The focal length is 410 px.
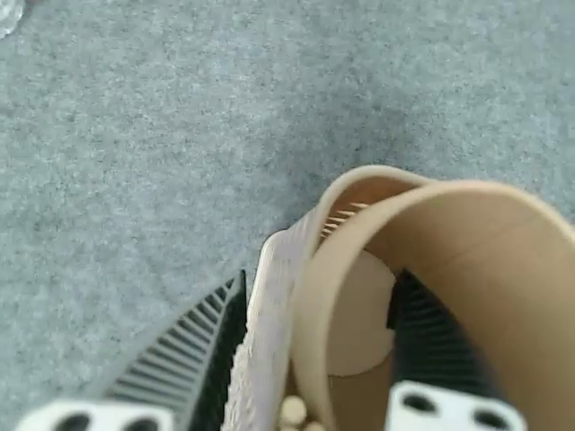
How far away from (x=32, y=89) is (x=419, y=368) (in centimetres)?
21.6

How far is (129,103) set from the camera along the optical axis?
0.682ft

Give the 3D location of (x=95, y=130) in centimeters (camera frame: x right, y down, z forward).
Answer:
(-9.3, -4.0, 20.9)

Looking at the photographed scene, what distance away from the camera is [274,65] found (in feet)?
0.676

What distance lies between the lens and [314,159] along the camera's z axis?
21.0cm

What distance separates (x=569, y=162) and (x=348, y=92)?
0.121 metres

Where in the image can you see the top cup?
[466, 234]

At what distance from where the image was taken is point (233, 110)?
8.23 inches

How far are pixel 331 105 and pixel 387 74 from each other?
0.104 ft

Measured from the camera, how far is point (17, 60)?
0.205 metres

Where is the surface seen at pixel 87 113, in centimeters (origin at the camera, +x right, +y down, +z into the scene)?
(-9.6, -4.9, 20.8)

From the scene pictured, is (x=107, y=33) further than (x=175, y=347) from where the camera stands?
Yes

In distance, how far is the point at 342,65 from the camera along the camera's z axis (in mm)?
206

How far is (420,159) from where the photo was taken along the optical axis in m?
0.210

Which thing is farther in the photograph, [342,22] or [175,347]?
[342,22]

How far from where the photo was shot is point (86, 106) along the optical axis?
20.7 cm

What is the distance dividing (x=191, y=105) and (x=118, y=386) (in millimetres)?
156
